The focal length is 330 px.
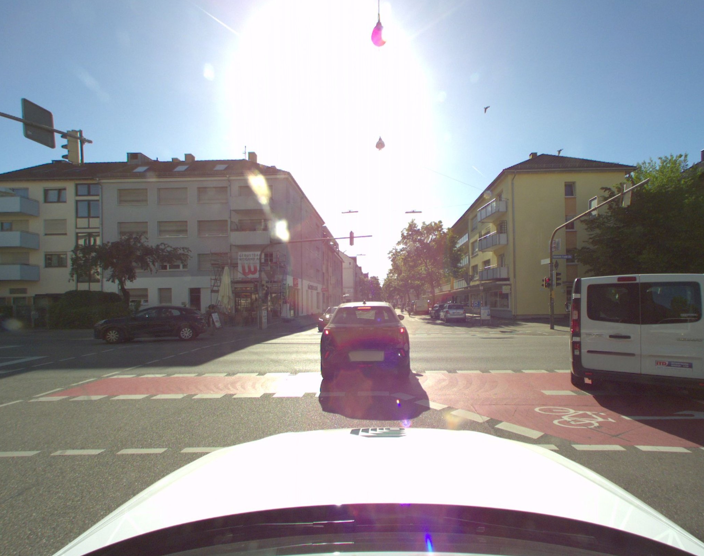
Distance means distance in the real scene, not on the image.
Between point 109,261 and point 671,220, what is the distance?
1357 inches

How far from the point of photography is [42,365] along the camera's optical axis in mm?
9390

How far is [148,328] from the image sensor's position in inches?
562

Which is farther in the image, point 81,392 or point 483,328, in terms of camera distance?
point 483,328

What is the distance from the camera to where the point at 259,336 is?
1622 cm

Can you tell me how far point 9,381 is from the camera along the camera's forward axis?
7.64 m

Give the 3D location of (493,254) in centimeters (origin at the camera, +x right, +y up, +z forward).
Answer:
(1349, 216, 3088)

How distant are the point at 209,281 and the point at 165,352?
1899cm

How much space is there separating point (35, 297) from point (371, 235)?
29.7 meters

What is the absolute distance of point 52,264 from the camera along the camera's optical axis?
3072 centimetres

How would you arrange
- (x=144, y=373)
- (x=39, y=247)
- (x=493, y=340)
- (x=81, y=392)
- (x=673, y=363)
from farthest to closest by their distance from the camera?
(x=39, y=247) > (x=493, y=340) > (x=144, y=373) > (x=81, y=392) > (x=673, y=363)

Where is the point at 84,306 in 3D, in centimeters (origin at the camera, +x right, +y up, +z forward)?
(-1757, -194, 2318)

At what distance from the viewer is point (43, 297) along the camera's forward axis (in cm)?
3024

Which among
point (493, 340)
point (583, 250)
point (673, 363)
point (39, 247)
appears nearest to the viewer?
point (673, 363)

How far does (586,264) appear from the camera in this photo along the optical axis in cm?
2210

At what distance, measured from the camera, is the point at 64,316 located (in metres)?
22.2

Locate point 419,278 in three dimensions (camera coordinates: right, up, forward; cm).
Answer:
(766, -14, 3678)

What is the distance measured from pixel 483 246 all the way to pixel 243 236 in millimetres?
20783

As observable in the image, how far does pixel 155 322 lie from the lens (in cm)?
1436

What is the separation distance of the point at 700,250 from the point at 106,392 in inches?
1077

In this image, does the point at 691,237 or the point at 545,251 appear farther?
the point at 545,251

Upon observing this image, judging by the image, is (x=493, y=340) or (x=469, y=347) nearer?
(x=469, y=347)

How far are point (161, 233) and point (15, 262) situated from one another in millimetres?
12956
